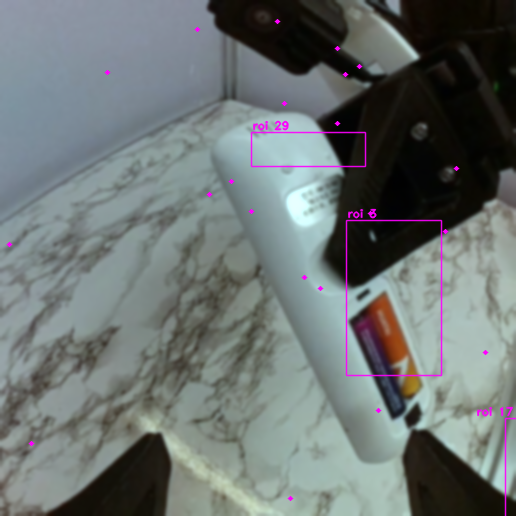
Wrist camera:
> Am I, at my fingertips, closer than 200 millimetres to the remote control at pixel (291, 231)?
Yep.
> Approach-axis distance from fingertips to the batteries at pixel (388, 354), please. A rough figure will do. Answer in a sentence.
The remaining forward travel before the fingers are even with the batteries at pixel (388, 354) is 38 millimetres.
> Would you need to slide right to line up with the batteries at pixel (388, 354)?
Yep.
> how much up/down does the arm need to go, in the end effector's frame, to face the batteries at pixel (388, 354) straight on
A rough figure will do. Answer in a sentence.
Measured in the wrist cam image, the batteries at pixel (388, 354)'s vertical distance from the end effector's aim line is 6 millimetres up.
